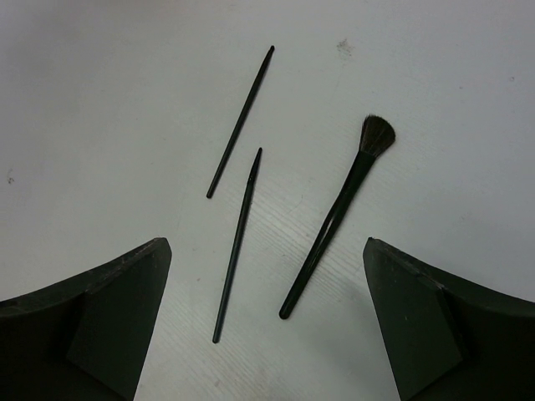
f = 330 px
To avoid the larger brush at (378, 135), the gripper should sidestep left.
In this photo, the way the larger brush at (378, 135) must go, left or right, to reach the thin black pencil at (264, 66) is left.
Toward the larger brush at (378, 135), the thin black pencil at (264, 66) must move in the image in this vertical direction: down.
